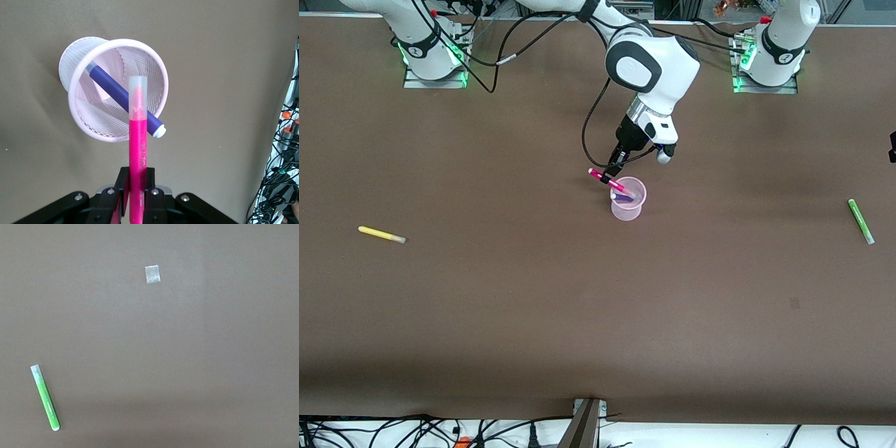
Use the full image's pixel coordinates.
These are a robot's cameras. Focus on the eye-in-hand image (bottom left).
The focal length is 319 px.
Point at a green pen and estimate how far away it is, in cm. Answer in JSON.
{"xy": [45, 398], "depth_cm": 59.3}
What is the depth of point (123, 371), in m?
0.59
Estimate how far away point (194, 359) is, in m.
0.58
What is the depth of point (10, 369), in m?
0.60
